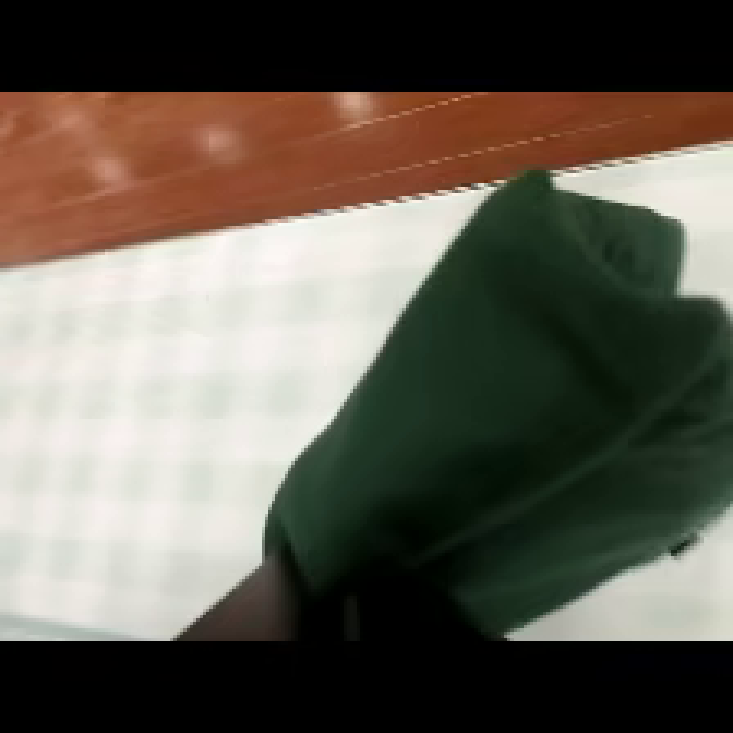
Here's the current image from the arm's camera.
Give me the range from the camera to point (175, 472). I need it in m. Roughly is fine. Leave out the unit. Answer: 0.67
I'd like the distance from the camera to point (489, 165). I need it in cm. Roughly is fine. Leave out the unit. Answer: 56
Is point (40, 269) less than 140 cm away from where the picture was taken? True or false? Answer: true
